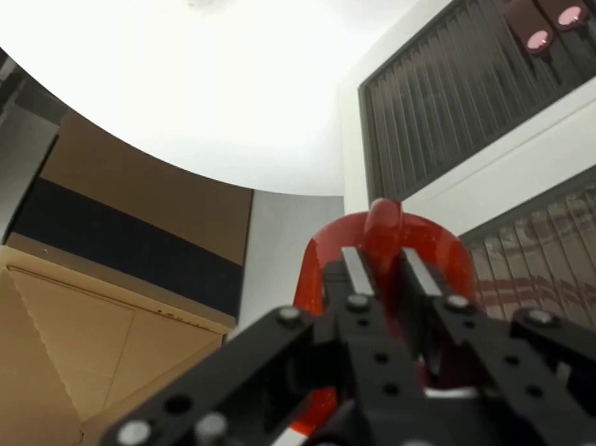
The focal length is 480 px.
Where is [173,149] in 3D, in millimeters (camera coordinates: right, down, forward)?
(-202, -119, 773)

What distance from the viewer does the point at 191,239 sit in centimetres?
127.3

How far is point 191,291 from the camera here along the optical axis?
1.18 meters

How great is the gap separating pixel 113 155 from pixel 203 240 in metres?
0.34

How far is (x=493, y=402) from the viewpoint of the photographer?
94 millimetres

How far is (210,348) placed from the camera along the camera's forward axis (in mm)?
1195

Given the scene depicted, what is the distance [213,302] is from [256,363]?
1.13 metres

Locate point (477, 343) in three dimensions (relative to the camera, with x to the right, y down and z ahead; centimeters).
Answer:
(3.9, 2.6, 10.5)

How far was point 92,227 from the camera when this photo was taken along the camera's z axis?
1135 mm

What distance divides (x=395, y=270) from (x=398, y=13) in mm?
458

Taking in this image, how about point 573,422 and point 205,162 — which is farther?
point 205,162

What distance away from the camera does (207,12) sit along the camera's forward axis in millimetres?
559

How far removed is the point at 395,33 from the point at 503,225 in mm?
311

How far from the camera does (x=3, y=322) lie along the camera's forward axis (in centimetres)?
98.5

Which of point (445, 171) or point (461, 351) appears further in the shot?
point (445, 171)

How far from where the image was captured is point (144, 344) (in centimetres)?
111.7

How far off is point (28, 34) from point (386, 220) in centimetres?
61.8

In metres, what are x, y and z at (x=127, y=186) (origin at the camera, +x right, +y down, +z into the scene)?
(-0.452, -0.096, 1.259)

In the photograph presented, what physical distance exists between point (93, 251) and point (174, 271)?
194 mm

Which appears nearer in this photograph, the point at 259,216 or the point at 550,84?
the point at 550,84

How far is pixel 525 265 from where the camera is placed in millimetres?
289

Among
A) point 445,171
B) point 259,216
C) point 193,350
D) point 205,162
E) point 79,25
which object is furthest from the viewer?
point 259,216

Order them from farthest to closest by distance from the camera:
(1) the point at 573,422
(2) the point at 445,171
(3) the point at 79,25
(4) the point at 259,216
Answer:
1. (4) the point at 259,216
2. (3) the point at 79,25
3. (2) the point at 445,171
4. (1) the point at 573,422
